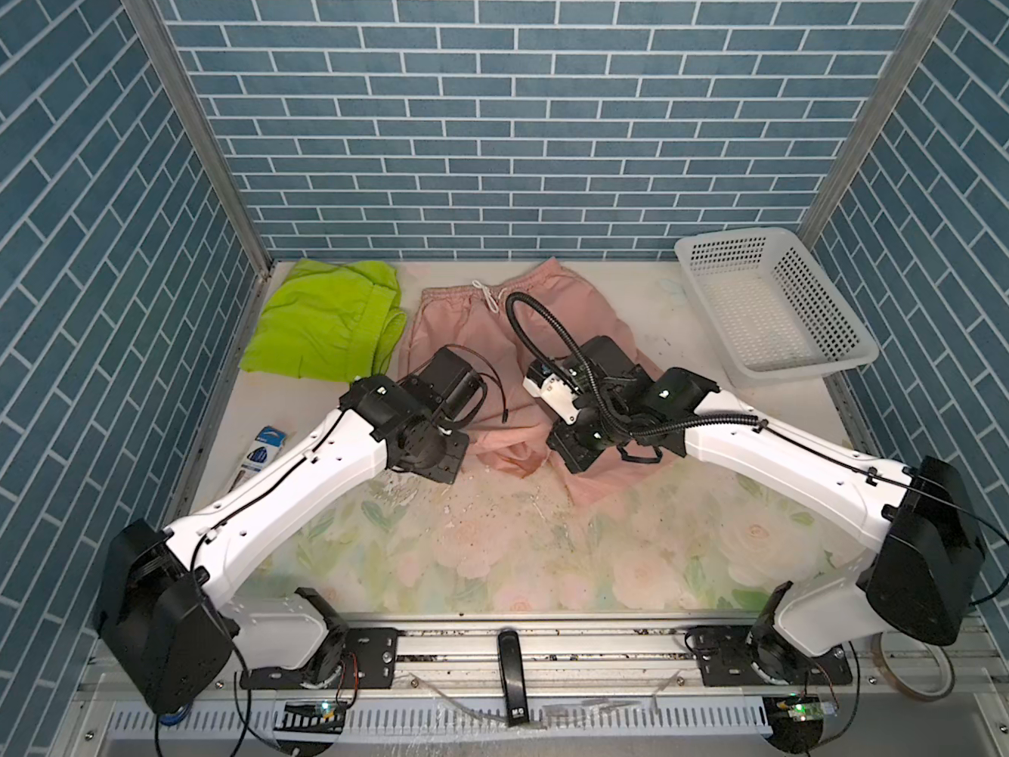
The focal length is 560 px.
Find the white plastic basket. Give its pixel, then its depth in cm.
(779, 315), 115.8 cm
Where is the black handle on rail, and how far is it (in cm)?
(510, 653), 71.8 cm
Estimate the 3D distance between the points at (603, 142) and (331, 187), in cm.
55.3
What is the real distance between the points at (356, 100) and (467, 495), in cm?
71.4
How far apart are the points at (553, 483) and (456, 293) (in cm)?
45.2
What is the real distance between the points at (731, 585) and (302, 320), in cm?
86.8
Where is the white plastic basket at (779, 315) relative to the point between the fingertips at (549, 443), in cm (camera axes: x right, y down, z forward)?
50.5, -18.3, 34.9
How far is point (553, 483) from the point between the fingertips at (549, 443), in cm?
13.4
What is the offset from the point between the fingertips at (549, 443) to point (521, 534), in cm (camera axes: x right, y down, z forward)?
-4.0, 15.5, 5.7
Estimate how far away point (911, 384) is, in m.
0.914
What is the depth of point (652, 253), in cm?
128.8
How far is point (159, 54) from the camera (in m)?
0.894
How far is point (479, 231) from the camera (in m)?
1.226
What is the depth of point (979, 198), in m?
0.788
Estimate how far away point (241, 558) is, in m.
0.433
